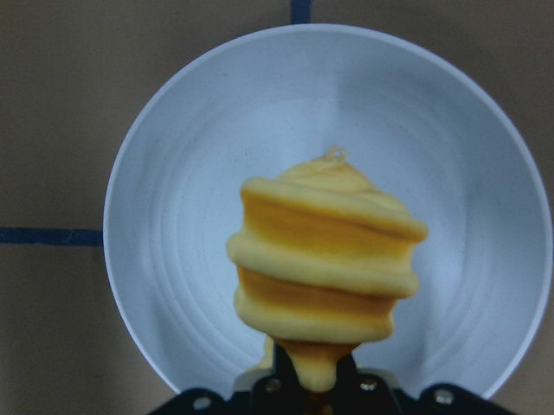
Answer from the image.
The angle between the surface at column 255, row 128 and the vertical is 78°.
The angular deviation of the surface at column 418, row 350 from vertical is 68°.
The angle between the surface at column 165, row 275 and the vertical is 61°.
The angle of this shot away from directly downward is 16°.
